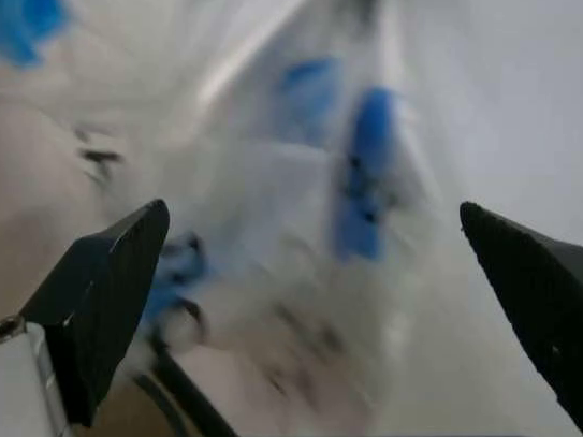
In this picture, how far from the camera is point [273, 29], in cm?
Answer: roughly 32.0 cm
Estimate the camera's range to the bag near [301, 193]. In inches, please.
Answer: roughly 13.6 in
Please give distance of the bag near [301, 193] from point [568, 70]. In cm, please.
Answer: roughly 22.4 cm
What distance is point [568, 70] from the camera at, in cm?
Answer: roughly 26.9 cm
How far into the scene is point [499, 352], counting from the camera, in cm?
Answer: roughly 33.2 cm
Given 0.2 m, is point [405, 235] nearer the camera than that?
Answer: no
